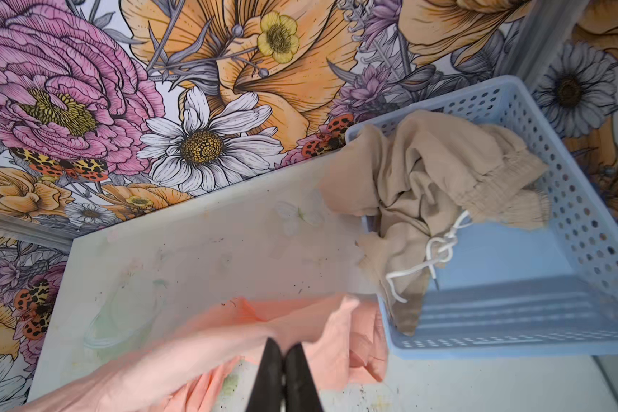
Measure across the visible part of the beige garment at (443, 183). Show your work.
Real span ≈ 27.3 cm
Edges: (363, 251), (509, 129)
Span in the image = √((509 - 363)² + (251 - 129)²) = 190 px
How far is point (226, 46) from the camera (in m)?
0.335
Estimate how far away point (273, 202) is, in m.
0.536
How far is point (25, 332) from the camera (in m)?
0.660
